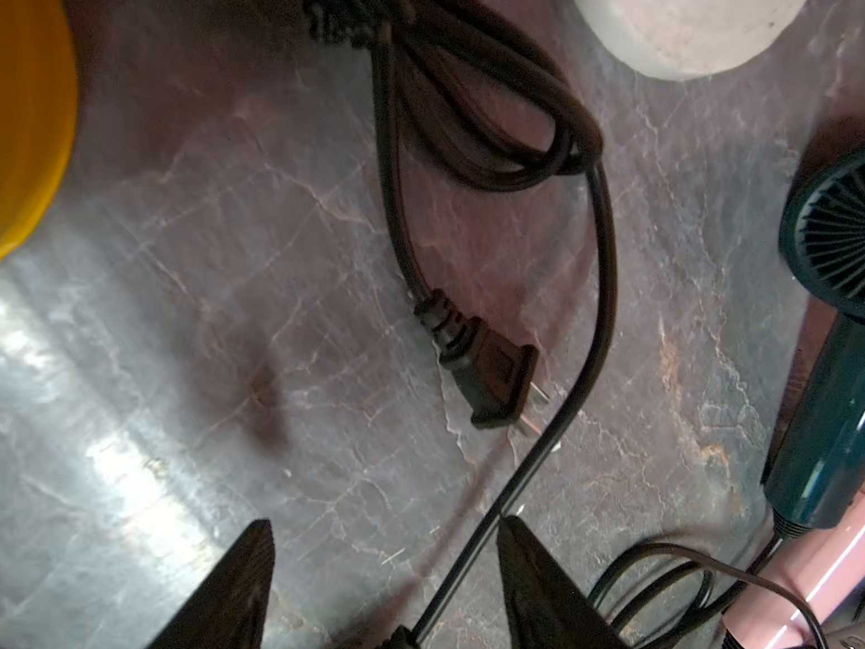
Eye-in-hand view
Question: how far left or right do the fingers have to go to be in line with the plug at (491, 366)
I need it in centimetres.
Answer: 3.1 cm to the right.

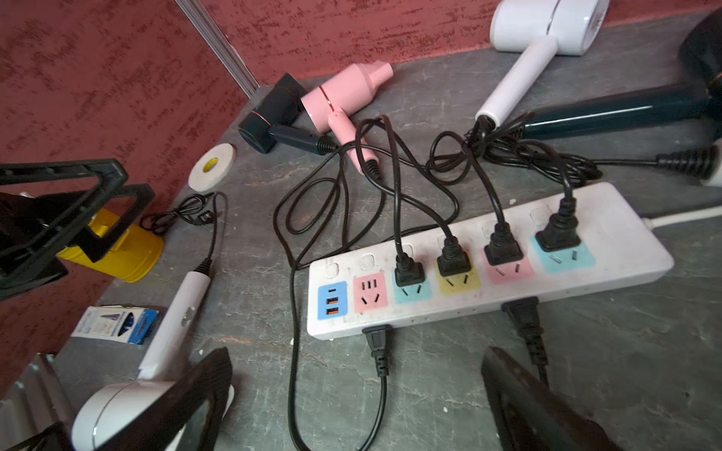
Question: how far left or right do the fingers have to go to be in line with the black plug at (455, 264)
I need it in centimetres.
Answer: 8.4 cm to the right.

